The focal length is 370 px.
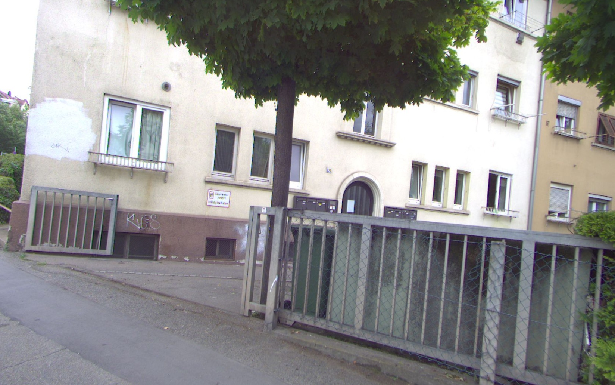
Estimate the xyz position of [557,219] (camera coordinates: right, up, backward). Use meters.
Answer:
(8.82, -0.92, -13.06)

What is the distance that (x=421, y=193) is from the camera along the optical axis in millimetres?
10654

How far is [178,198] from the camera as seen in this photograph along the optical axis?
7.63 metres

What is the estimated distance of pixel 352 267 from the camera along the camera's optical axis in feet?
11.8

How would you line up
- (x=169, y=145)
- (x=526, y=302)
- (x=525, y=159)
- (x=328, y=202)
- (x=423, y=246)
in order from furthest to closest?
1. (x=525, y=159)
2. (x=328, y=202)
3. (x=169, y=145)
4. (x=423, y=246)
5. (x=526, y=302)

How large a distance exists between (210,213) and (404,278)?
545 centimetres

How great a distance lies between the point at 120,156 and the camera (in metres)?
7.32

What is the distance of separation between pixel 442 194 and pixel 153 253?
26.3 ft

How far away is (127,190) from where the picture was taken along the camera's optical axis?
7.20m

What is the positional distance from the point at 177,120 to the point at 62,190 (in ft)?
8.09

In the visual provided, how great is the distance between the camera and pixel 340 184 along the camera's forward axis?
9299mm

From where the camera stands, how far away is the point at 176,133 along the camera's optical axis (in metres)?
7.64

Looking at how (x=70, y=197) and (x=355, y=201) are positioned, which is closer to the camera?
(x=70, y=197)

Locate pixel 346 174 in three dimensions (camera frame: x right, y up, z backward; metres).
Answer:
(1.00, 0.43, -9.38)

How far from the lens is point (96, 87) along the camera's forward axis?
7027 mm

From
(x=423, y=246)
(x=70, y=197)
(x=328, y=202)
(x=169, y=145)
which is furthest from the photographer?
(x=328, y=202)

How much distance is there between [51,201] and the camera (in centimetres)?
666

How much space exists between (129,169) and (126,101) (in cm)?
128

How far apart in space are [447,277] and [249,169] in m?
5.89

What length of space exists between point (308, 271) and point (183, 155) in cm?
375

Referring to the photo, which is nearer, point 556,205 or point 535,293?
point 535,293

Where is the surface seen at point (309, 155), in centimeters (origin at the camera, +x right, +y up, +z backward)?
(5, 85, -888)

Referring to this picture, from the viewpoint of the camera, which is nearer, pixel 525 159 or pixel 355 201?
pixel 355 201
